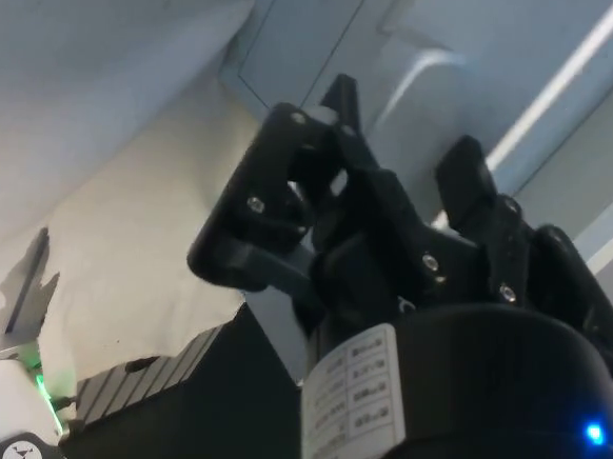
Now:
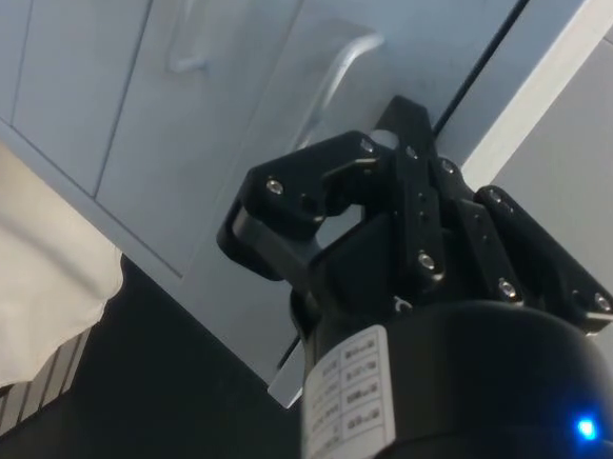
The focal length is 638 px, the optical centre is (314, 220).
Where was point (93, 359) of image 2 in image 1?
[214, 356]
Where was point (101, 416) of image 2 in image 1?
[210, 409]
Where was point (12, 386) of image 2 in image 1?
[156, 359]
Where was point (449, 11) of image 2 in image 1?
out of view
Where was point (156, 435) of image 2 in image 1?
[254, 437]
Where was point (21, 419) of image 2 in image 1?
[146, 395]
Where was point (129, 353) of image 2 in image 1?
[242, 358]
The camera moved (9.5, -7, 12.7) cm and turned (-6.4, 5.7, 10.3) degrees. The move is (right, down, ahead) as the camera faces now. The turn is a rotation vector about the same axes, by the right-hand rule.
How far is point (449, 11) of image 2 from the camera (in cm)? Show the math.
Match in image 1: out of view, so can't triangulate
Depth ≈ 23.9 cm
